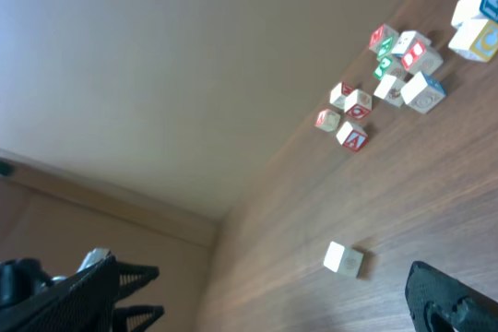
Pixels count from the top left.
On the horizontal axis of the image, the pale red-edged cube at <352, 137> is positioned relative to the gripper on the right.
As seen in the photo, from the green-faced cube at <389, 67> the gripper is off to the left.
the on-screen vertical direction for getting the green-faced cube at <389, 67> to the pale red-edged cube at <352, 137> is down
